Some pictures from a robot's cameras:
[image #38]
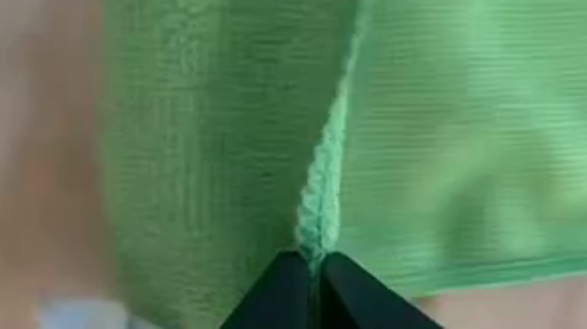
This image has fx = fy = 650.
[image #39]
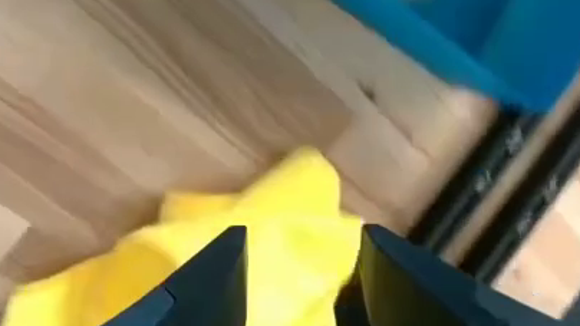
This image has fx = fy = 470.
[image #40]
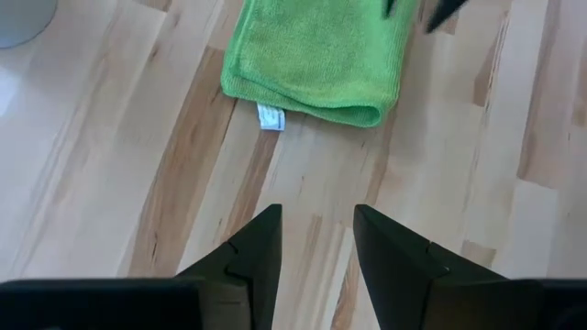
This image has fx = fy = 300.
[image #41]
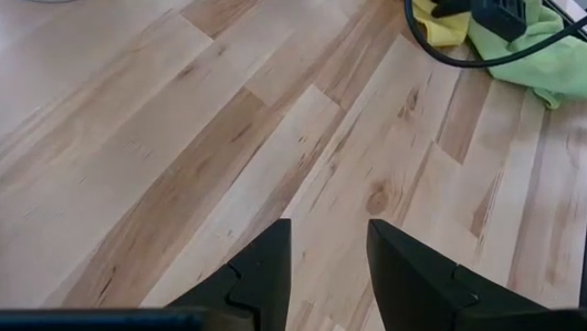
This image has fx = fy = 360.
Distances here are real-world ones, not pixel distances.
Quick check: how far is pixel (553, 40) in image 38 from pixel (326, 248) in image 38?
Looks like 6.7cm.
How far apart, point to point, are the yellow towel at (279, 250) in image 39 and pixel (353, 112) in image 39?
It comes to 11.2cm.
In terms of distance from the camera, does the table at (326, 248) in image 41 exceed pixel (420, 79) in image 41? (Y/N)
N.
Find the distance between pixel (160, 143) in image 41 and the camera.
Pixel (160, 143) in image 41 sits about 26.4cm away.
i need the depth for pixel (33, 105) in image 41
Looks like 24.1cm.
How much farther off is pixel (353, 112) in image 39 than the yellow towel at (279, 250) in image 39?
7.1cm, approximately.
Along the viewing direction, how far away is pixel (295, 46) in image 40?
It's 27.4cm away.
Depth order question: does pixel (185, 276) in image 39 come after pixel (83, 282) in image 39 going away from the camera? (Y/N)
N.
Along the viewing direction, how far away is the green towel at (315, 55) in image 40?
About 27.5cm from the camera.
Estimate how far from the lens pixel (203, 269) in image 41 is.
It's about 24.2cm away.
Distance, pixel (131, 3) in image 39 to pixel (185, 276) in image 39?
Best guess: 20.3cm.
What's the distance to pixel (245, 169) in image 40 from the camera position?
Somewhere near 25.4cm.
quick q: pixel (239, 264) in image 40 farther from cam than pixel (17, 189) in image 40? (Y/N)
N.
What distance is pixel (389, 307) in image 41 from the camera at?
Roughly 8.5cm.
